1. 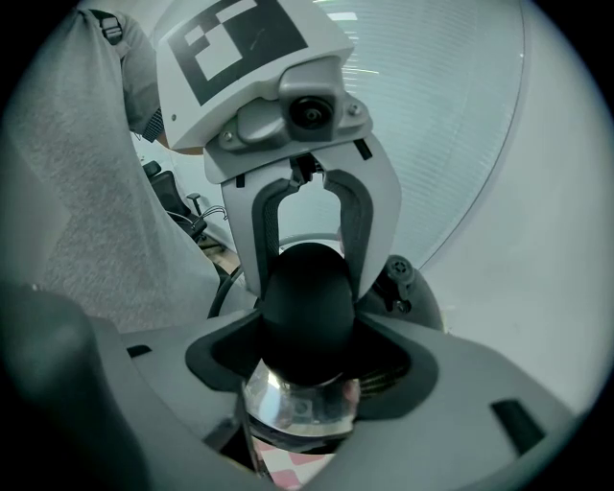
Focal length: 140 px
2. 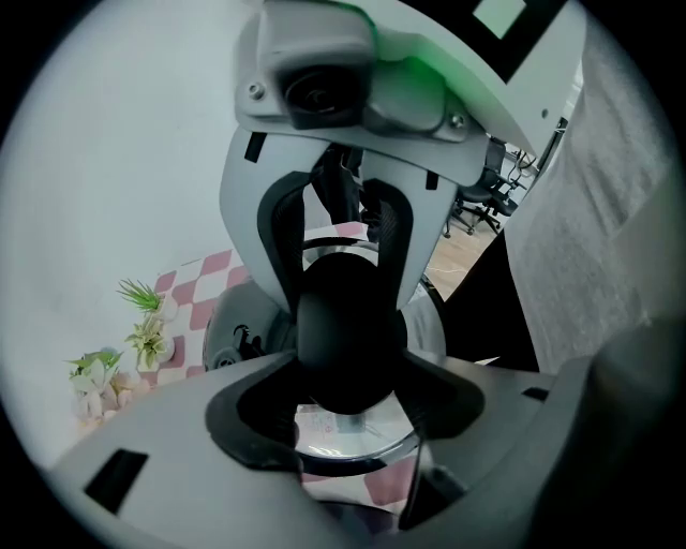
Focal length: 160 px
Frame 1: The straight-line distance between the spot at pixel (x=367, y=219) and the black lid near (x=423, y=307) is 8.5 cm.
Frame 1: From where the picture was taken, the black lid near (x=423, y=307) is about 9.2 cm away.
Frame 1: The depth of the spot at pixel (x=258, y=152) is 8.7 cm.
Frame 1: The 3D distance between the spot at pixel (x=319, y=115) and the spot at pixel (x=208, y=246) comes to 168.2 cm.
